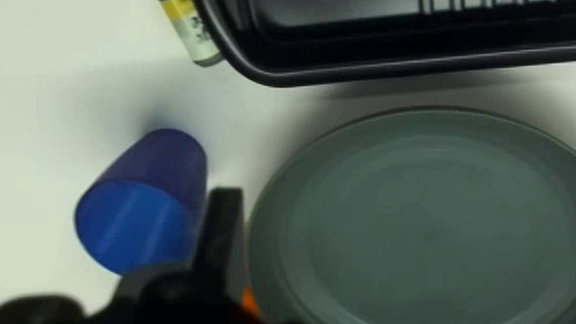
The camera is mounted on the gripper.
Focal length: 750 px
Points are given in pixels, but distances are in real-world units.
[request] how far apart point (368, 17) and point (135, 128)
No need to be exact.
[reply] ~18 cm.
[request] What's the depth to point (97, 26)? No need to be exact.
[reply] ~48 cm.
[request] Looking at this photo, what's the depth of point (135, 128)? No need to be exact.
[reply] ~52 cm.
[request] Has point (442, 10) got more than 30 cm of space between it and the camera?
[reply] Yes.
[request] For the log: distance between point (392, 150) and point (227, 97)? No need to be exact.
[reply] ~11 cm.
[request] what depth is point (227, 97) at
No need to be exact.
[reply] ~49 cm.
